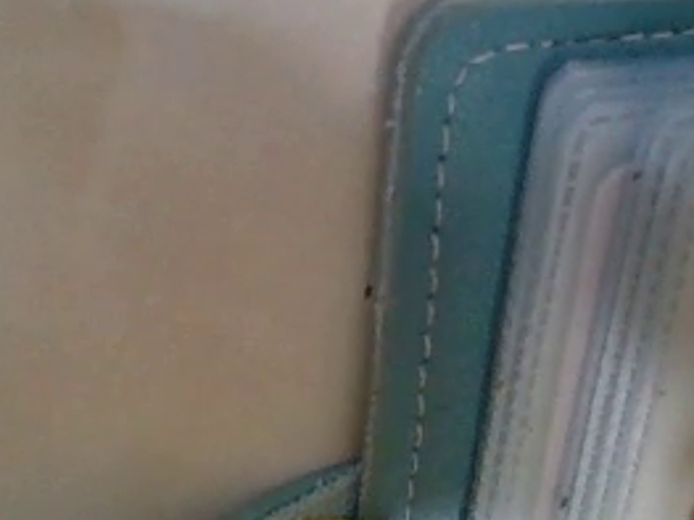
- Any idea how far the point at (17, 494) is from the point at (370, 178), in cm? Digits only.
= 3.5
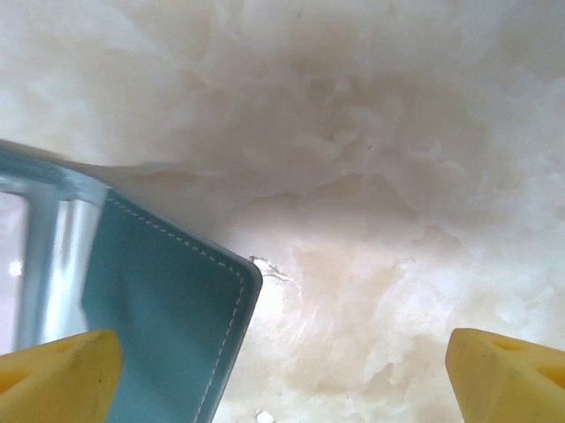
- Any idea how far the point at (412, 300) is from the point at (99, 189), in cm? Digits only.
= 12.7
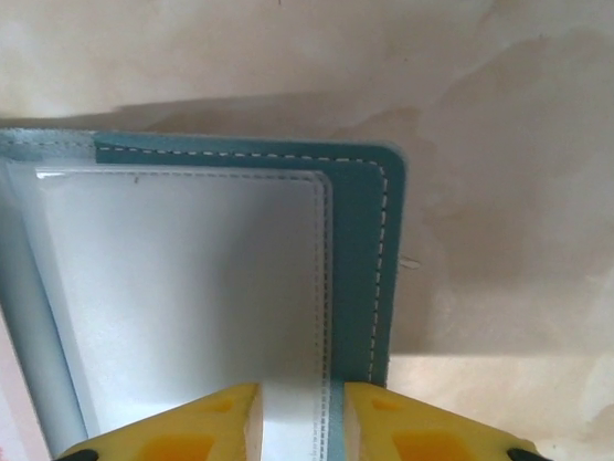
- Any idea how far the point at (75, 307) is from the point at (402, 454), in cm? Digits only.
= 7.2
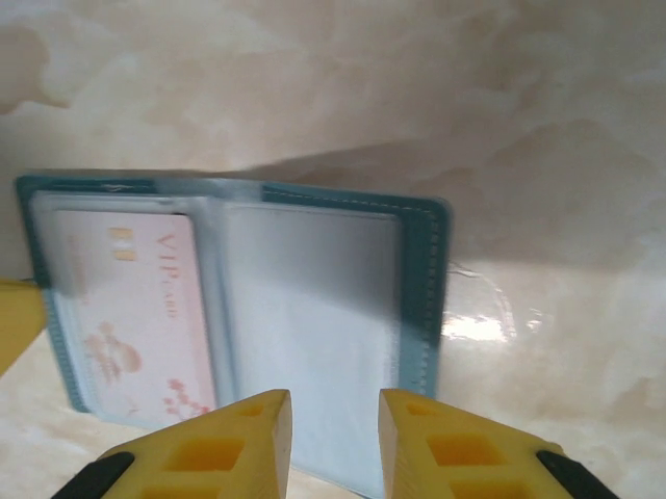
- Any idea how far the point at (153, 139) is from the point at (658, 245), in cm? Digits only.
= 15.8
